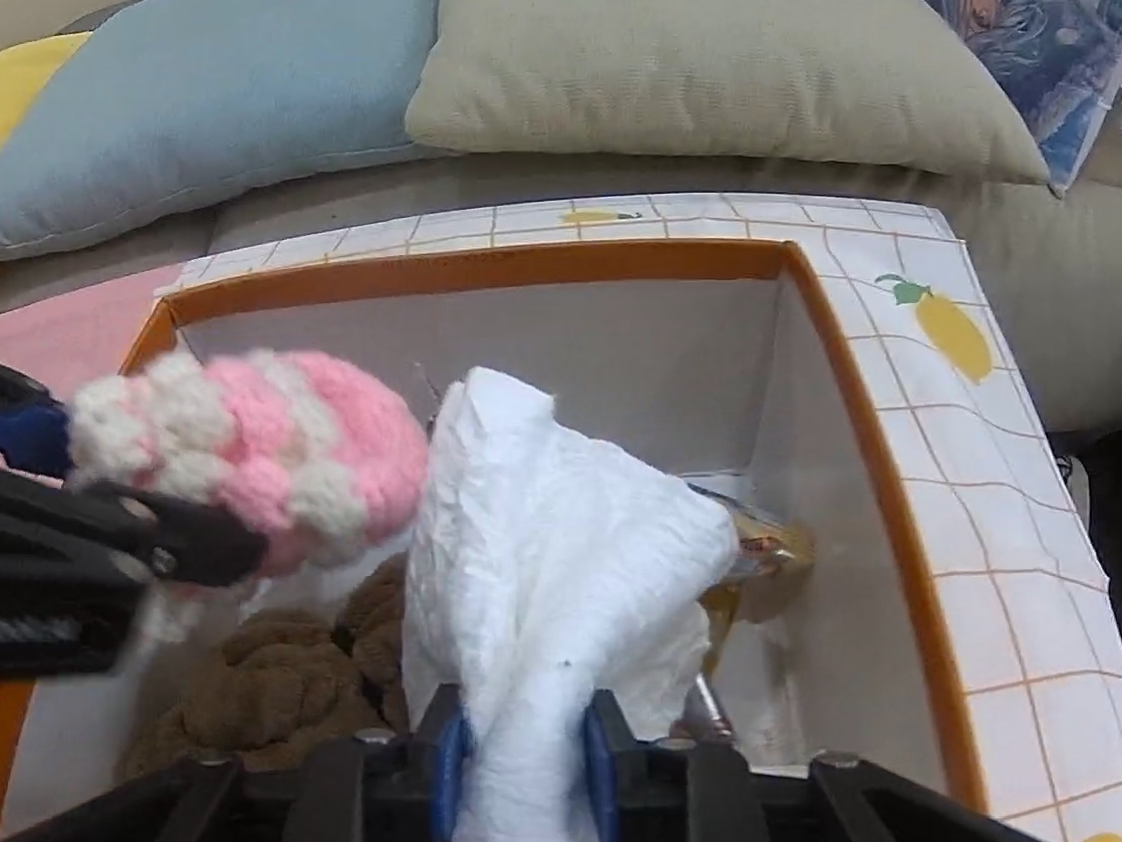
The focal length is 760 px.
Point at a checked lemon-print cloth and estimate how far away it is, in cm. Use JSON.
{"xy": [990, 497], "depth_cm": 29.2}
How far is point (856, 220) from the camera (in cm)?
42.1
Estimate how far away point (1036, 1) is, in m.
0.41
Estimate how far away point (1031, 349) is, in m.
0.55
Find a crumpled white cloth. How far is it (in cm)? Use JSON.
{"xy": [548, 557], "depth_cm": 13.9}
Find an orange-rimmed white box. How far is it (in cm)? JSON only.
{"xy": [889, 457], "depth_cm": 16.3}
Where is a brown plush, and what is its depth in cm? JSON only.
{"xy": [278, 687], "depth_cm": 19.4}
